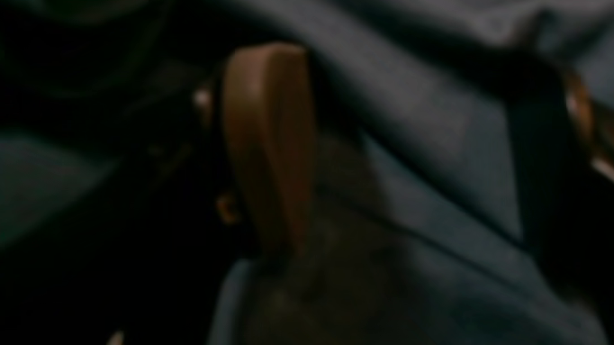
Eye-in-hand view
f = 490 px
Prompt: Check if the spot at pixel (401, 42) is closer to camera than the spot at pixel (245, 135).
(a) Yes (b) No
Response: b

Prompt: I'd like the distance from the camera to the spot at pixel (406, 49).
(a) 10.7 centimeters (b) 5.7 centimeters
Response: a

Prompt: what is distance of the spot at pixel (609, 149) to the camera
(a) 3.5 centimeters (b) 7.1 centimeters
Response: b

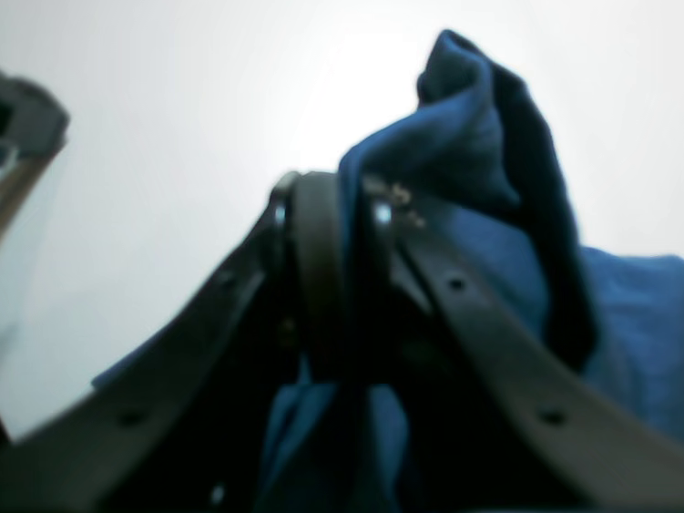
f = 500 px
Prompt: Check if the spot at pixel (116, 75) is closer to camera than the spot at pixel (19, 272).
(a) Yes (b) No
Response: b

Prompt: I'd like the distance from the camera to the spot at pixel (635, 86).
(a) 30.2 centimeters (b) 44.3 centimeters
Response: a

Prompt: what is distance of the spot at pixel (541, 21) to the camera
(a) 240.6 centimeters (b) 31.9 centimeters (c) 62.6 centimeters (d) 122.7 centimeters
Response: b

